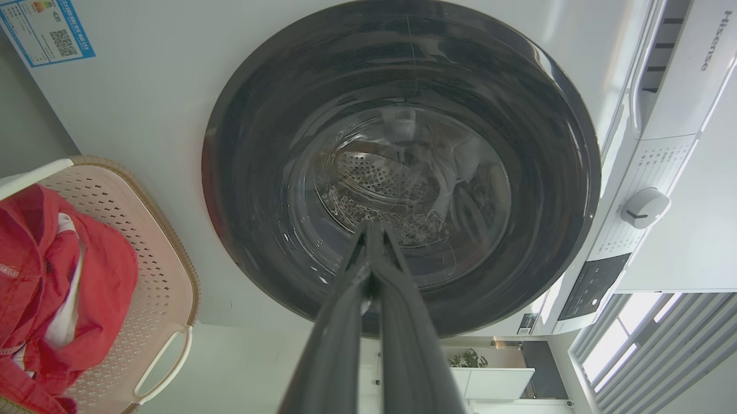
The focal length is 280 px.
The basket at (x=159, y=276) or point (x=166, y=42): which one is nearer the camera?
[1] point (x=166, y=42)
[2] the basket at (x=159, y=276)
1
